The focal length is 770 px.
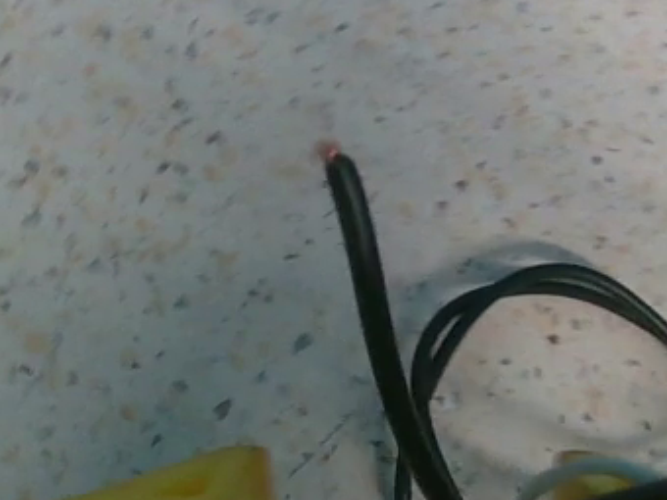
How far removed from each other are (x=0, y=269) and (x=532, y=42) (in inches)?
4.95

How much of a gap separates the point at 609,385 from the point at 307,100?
88mm

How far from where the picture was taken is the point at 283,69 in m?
0.162

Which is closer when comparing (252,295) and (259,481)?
(259,481)

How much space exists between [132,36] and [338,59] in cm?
4.3

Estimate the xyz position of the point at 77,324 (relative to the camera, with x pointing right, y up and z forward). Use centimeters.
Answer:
(-4.5, -1.3, 13.9)

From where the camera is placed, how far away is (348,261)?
0.500ft

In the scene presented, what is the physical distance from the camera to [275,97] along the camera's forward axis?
0.160 meters

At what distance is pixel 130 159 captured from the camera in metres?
0.149

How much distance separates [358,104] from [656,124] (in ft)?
0.253

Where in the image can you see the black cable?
(369, 310)

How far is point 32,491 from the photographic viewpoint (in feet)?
0.430

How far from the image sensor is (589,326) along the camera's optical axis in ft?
0.535

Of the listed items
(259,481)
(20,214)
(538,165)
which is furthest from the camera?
(538,165)

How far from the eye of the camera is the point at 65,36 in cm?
15.3

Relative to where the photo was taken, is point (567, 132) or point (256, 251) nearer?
point (256, 251)

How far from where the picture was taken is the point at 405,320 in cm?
15.4

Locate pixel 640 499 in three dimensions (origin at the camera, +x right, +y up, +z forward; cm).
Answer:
(2.8, -2.3, 6.9)
